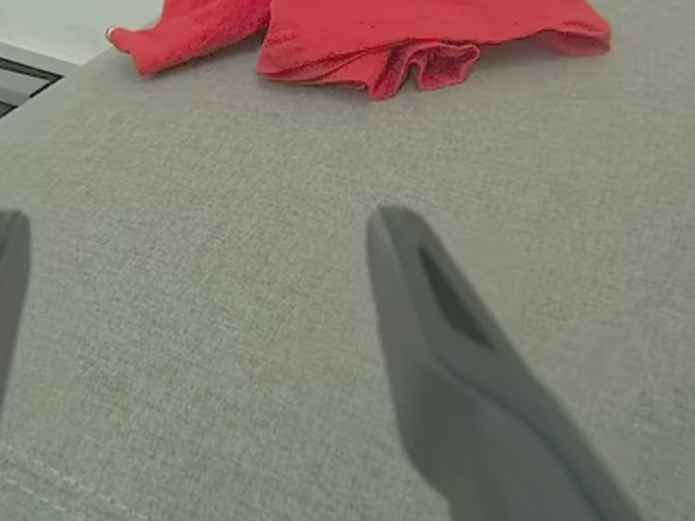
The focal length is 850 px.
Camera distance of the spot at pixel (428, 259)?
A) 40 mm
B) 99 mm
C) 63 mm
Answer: B
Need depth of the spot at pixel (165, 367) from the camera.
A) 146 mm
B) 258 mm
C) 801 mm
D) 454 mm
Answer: B
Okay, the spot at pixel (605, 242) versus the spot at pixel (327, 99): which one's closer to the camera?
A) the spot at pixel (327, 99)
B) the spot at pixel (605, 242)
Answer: B
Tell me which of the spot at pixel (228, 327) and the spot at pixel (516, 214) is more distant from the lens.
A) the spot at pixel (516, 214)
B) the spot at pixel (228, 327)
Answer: A
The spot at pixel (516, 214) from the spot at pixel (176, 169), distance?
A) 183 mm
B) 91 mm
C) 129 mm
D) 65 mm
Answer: C
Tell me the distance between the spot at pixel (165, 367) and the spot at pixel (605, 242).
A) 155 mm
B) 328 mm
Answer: A
